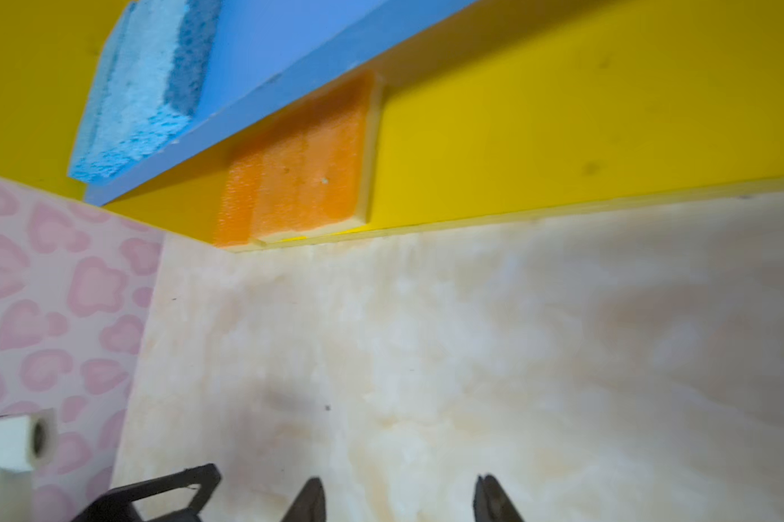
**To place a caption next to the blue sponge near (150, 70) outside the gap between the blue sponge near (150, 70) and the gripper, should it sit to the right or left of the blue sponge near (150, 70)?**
left

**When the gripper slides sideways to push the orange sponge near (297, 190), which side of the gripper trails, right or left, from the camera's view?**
right

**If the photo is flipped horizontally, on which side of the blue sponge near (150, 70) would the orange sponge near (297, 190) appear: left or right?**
left

